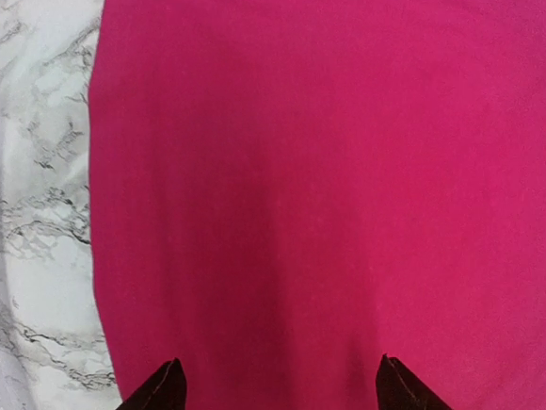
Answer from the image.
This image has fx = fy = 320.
Between point (384, 293) and point (54, 101), the one more in the foreground is point (384, 293).
Looking at point (109, 77) and point (383, 344), the camera sits closer to point (383, 344).
The z-distance from the camera to point (498, 37) is 14 centimeters.
The distance separating point (54, 101) and point (345, 254) is roughly 17 centimeters.
Point (345, 254) has a depth from the camera of 13 centimeters.
